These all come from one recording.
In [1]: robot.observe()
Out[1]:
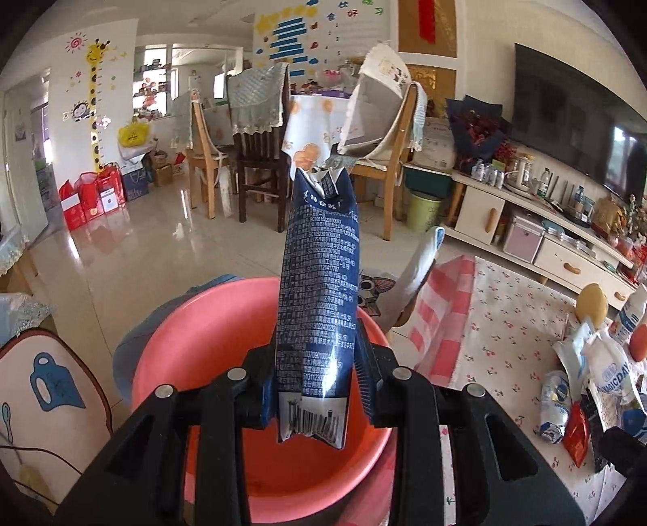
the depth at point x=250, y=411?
about 0.06 m

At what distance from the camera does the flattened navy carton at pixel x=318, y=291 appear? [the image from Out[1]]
about 0.09 m

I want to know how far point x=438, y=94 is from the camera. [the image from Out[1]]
about 1.20 m

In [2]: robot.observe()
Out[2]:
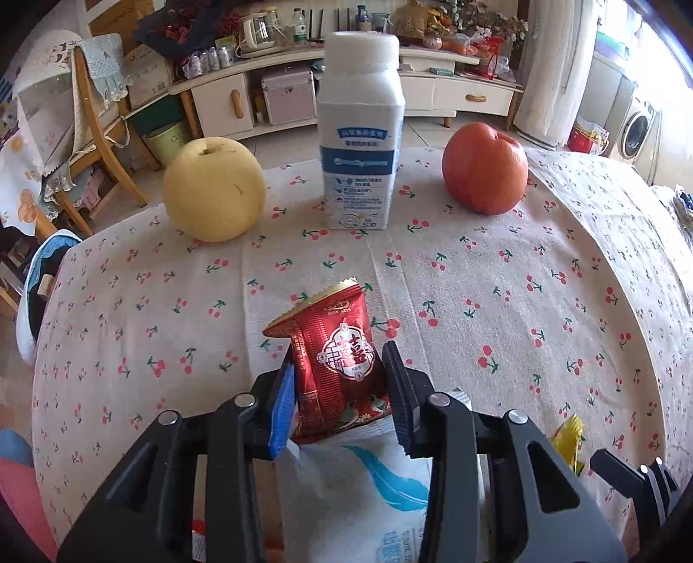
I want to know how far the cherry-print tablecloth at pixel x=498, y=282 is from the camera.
about 0.17 m

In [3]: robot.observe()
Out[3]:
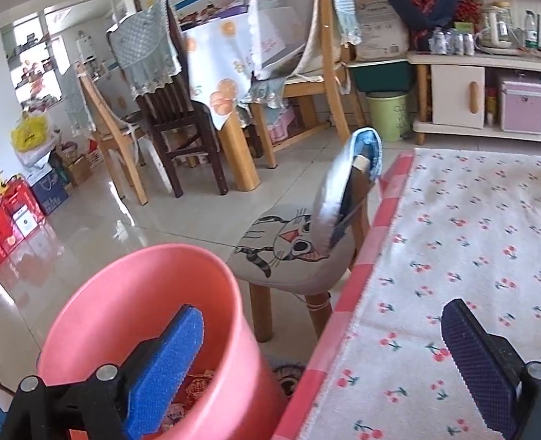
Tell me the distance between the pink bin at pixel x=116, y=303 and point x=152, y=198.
about 1.60 m

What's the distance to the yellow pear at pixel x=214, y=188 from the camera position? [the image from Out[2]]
about 0.15 m

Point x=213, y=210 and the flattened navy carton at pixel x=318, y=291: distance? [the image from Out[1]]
about 1.75 m

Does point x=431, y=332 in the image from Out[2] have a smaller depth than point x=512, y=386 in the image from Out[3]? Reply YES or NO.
NO

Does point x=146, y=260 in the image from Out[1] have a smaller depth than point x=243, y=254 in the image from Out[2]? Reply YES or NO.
NO

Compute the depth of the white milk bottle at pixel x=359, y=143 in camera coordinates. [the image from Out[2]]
about 0.13 m

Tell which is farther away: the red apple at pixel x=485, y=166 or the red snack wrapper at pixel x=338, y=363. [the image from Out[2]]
the red apple

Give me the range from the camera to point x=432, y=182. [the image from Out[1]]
about 1.35 m

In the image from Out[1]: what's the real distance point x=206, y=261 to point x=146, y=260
about 0.42 m

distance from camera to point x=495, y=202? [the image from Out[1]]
about 1.10 m

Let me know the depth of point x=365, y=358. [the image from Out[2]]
about 0.11 m

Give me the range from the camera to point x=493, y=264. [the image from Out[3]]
about 0.22 m

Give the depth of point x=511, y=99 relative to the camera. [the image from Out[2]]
about 1.01 m

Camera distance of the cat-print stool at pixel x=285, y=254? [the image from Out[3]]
about 0.62 m

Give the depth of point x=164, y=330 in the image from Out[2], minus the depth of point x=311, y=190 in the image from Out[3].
-1.16 m

